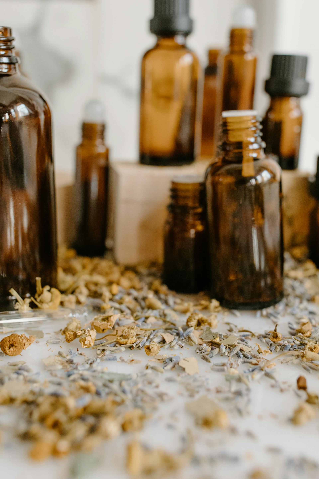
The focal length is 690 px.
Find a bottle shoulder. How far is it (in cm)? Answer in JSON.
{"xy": [236, 172], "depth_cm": 29.3}
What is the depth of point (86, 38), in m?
0.438
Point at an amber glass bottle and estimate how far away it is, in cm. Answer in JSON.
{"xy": [245, 217], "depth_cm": 29.6}
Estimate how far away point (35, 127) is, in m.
0.278
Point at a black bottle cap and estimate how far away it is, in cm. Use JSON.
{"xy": [288, 76], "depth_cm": 34.2}
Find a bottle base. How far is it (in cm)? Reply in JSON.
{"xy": [250, 304], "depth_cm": 30.3}
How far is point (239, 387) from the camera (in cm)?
24.9
